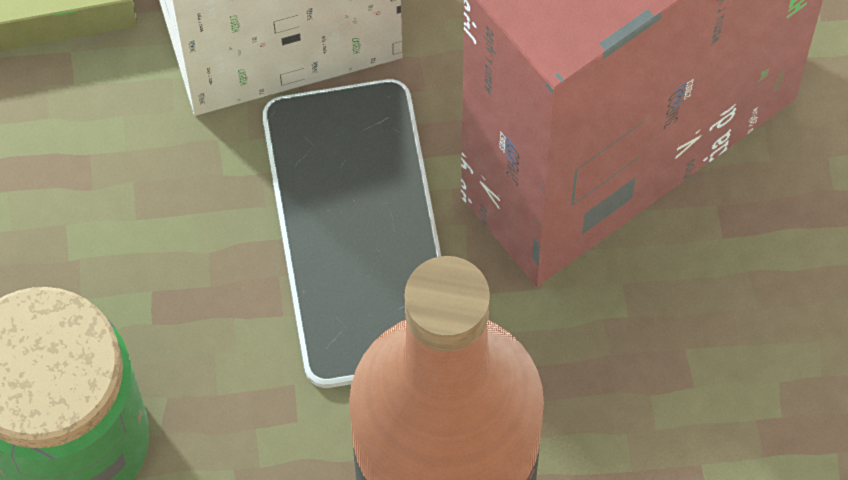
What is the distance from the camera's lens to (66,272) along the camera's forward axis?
131.9 cm

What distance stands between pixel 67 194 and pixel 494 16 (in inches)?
11.58

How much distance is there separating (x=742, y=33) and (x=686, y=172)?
0.12 m

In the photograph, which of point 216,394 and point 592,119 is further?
point 216,394

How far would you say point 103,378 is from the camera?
1.19 m

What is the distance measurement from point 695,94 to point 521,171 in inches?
3.42

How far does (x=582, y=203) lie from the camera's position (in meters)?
1.26

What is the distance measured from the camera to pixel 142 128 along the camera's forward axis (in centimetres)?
134.7

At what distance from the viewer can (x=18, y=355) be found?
1189 millimetres

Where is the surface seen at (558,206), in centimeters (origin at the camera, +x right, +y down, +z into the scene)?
(5.9, -1.5, 123.8)

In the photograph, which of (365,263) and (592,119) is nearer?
(592,119)

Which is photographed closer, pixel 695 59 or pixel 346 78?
pixel 695 59

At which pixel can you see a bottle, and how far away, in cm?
(446, 388), 103.5 cm

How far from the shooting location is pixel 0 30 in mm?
1343

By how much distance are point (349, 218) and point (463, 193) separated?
0.181 ft

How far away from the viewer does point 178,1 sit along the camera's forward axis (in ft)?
4.07

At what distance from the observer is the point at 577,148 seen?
1.19 m

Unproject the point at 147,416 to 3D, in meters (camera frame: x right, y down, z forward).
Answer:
(-0.127, 0.081, 1.292)
